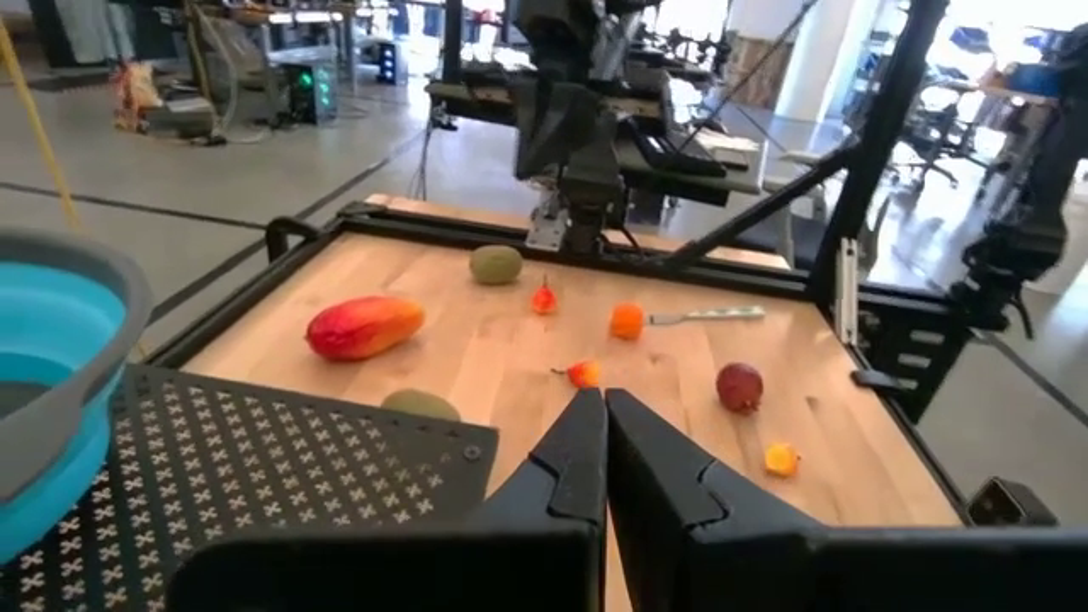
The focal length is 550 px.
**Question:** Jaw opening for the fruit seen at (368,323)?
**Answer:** About 2.3 in

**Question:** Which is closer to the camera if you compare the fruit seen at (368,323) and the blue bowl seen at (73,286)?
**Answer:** The blue bowl

